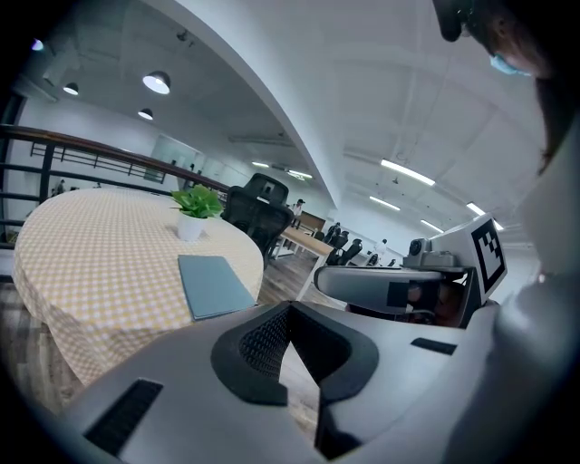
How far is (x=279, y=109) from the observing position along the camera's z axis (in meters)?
1.36

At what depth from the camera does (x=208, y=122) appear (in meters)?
4.04

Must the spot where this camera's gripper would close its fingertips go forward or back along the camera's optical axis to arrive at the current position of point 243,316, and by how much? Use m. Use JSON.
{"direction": "back", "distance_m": 0.035}

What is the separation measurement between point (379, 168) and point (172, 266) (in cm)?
486.6

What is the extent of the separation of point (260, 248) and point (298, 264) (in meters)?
2.09

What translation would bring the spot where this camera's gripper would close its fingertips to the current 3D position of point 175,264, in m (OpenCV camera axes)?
(-0.305, 0.027, 0.186)

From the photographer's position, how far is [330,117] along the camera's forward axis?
7.448ft

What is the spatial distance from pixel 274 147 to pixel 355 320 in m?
5.59

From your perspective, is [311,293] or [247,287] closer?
[247,287]

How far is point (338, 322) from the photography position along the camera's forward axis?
0.07 m

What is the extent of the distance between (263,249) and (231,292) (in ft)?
2.77

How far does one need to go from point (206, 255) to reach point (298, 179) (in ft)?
20.34

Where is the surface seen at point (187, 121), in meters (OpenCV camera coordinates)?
(-3.613, -4.006, 3.393)

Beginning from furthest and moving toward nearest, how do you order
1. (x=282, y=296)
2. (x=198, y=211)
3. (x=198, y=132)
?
1. (x=198, y=132)
2. (x=282, y=296)
3. (x=198, y=211)

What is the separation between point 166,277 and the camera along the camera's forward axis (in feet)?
0.79

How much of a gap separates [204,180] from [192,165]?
5837 mm

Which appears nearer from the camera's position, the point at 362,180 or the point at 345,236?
the point at 345,236

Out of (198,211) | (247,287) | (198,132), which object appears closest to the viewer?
(247,287)

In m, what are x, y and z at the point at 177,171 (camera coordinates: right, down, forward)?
(-0.915, -0.512, 0.889)

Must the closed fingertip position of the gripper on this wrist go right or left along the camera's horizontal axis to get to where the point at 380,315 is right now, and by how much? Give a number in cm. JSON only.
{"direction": "right", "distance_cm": 7.5}

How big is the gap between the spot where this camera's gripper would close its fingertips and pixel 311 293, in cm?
214.0

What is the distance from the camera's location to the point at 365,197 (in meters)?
5.32

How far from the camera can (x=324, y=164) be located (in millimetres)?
3064

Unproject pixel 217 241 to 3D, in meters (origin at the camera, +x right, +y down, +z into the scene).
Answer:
(-0.306, 0.034, 0.558)

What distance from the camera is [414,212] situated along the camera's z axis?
452.7 centimetres

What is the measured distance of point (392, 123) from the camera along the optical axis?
1.93 meters
